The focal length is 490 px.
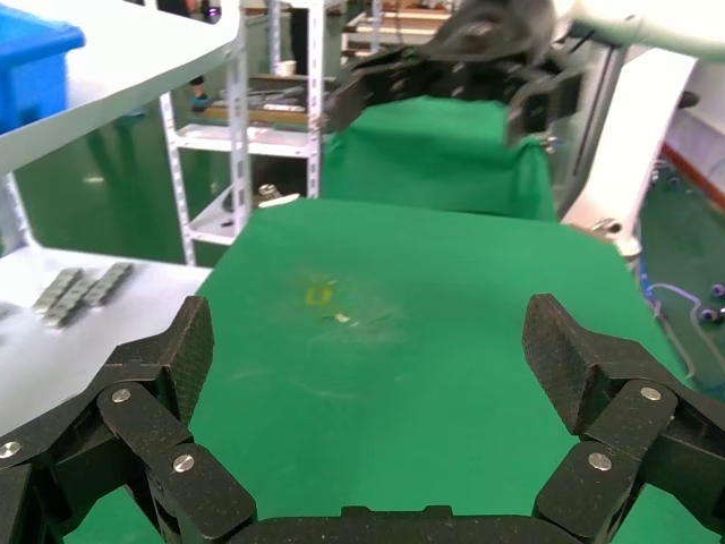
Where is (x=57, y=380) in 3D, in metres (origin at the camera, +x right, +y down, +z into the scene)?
(-0.405, 0.144, 0.625)

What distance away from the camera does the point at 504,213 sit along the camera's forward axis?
139.6 centimetres

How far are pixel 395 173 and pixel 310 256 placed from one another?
0.709 m

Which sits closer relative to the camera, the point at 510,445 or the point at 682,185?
the point at 510,445

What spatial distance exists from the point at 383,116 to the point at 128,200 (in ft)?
5.791

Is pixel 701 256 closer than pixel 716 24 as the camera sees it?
No

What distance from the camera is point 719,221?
287.1cm

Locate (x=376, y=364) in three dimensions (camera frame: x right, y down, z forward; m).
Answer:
(0.015, 0.102, 0.544)

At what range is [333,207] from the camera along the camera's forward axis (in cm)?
85.7

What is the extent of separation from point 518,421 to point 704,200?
10.844 ft

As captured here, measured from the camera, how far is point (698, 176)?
125.44 inches

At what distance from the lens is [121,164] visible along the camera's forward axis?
2.904 meters

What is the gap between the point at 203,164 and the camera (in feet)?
9.475

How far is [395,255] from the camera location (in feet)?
2.413

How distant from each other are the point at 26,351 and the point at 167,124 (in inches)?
36.71

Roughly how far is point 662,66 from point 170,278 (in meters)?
1.559

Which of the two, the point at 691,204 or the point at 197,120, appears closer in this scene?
the point at 197,120

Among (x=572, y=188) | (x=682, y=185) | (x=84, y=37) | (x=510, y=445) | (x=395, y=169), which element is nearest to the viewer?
(x=84, y=37)

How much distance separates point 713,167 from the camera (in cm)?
305.9

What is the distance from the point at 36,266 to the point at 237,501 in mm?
942

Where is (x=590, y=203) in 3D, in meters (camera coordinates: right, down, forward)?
(0.805, -0.242, 1.797)

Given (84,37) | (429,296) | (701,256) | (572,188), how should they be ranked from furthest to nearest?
1. (701,256)
2. (572,188)
3. (429,296)
4. (84,37)

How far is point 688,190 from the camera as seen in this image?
3222mm
